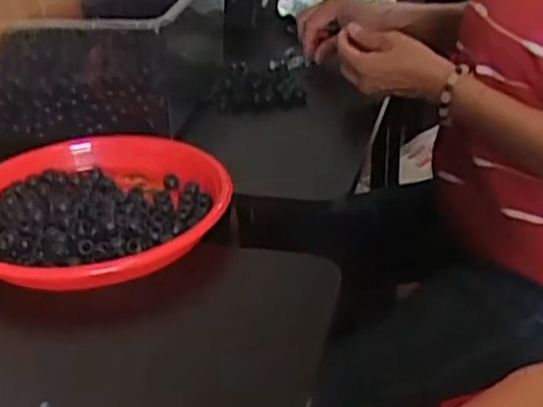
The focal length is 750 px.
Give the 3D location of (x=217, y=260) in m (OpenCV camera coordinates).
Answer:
(-0.044, 0.046, 0.601)

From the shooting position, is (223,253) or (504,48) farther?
(504,48)

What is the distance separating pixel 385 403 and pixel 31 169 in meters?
0.47

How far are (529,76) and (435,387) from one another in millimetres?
361

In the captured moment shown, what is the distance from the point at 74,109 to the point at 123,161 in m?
0.09

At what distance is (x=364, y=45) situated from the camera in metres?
0.86

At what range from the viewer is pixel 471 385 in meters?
0.87

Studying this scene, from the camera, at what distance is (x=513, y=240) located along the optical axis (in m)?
0.86

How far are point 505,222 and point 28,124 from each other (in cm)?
54.5

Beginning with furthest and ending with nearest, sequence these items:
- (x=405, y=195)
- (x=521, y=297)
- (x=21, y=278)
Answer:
(x=405, y=195) > (x=521, y=297) > (x=21, y=278)

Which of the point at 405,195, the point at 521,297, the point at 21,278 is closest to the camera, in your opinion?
the point at 21,278

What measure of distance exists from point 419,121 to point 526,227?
3.452ft

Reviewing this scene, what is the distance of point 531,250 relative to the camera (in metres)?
0.85

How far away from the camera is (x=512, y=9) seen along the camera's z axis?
0.75 meters

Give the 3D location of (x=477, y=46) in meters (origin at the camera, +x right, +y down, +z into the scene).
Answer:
(0.229, -0.175, 0.841)

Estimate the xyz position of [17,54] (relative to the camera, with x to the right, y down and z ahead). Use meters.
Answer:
(-0.285, -0.167, 0.827)

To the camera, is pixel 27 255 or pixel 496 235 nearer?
pixel 27 255

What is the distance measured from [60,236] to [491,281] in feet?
1.66

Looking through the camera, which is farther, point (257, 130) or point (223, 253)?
point (257, 130)

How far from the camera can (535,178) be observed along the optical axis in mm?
831

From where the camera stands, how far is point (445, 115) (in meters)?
0.83

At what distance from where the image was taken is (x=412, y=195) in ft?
3.39

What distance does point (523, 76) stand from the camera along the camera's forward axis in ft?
2.57
